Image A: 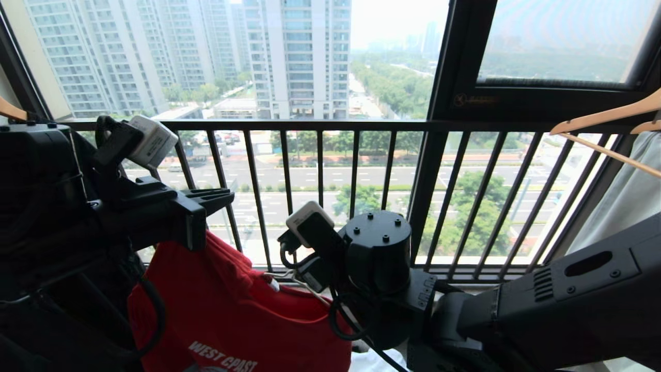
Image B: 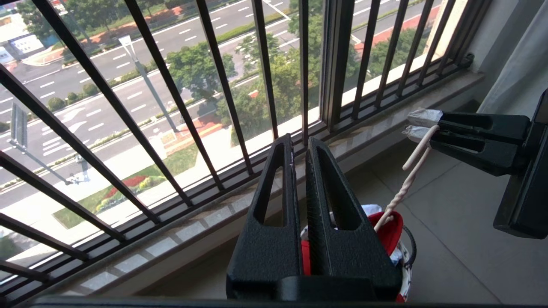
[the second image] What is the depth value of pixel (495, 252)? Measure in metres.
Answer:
Approx. 1.21 m
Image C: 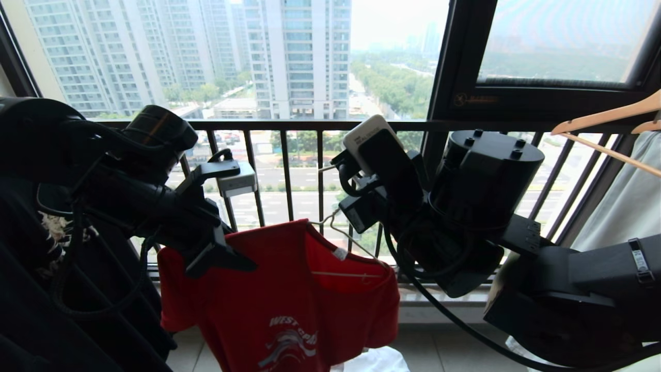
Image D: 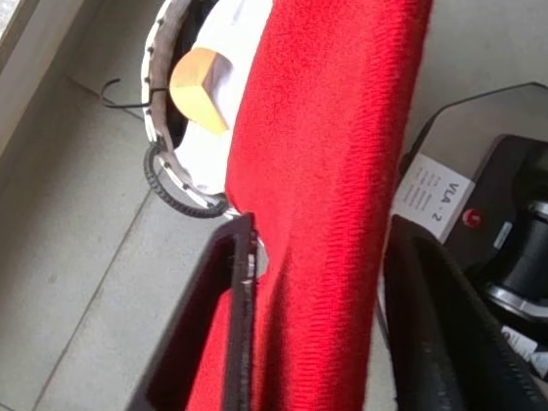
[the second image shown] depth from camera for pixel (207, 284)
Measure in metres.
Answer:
Approx. 1.23 m
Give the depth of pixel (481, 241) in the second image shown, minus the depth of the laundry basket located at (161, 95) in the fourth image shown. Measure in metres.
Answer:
0.33 m
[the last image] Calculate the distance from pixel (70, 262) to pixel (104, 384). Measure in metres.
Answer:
Approx. 0.25 m
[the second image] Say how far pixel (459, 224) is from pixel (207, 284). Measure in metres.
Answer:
Approx. 1.20 m
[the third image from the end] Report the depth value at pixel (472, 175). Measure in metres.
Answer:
Approx. 1.44 m
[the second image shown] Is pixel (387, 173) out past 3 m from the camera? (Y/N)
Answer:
N
